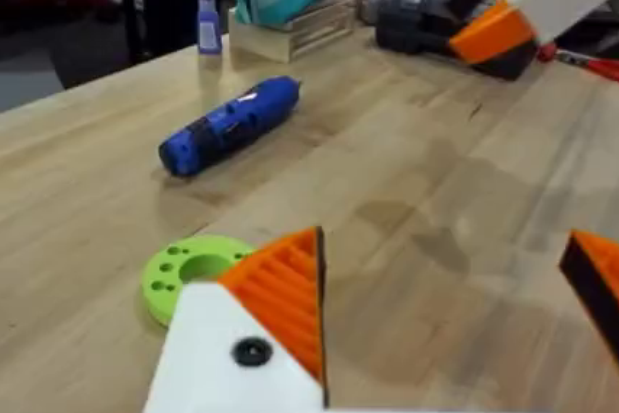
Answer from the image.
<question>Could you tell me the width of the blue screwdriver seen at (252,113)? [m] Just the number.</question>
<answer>0.046</answer>
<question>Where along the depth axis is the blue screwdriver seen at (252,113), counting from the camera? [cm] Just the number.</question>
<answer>55.5</answer>
